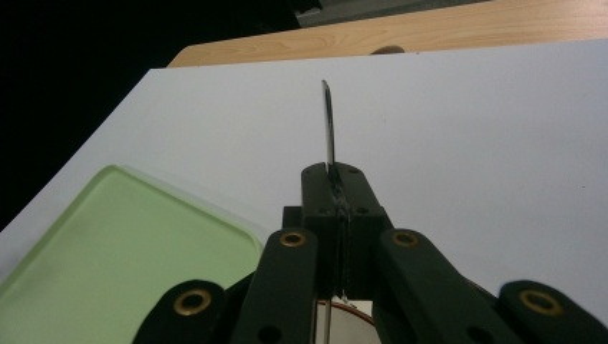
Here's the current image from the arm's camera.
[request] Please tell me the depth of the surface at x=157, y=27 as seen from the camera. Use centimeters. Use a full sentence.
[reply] Seen from the camera, the surface at x=157, y=27 lies at a depth of 113.3 cm.
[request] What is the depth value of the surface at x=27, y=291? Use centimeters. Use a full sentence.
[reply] The camera is separated from the surface at x=27, y=291 by 39.3 cm.
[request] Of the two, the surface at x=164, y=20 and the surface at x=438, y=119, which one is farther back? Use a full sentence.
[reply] Of the pair the surface at x=164, y=20 and the surface at x=438, y=119, the one farther out is the surface at x=164, y=20.
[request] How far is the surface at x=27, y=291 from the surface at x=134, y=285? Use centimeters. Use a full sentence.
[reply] The distance of the surface at x=27, y=291 from the surface at x=134, y=285 is about 20.4 cm.
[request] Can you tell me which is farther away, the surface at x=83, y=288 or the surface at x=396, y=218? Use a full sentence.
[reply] Between the surface at x=83, y=288 and the surface at x=396, y=218, the object deeper in the scene is the surface at x=83, y=288.
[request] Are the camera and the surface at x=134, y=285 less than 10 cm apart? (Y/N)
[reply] N
